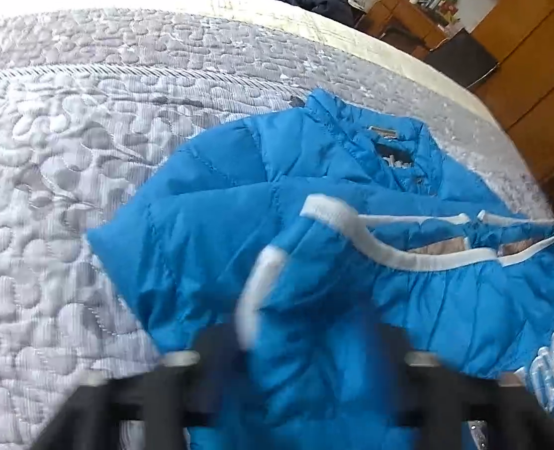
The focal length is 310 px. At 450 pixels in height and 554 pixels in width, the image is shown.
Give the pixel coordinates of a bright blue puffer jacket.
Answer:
(352,210)

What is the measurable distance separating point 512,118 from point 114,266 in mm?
1974

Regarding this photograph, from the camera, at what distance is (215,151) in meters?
0.201

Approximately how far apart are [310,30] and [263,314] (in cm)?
47.9

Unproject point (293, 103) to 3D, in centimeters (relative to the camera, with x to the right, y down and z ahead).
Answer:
(1.5, -12.3, 29.1)

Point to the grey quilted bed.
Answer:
(29,199)

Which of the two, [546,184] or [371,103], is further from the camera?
[546,184]

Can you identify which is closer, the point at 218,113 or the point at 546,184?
the point at 218,113

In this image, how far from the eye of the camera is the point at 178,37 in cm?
28.1

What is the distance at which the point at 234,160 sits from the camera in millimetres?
204

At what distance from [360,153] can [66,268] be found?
0.248 m

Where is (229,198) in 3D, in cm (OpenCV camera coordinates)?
(-2.4, -1.4, 15.3)

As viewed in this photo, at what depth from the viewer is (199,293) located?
0.424 ft

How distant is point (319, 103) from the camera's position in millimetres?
282

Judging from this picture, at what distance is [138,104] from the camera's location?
0.215 metres

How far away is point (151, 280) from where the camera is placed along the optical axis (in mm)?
127

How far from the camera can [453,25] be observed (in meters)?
2.103

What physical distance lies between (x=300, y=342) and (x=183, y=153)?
0.138m

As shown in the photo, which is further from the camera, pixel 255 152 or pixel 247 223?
pixel 255 152
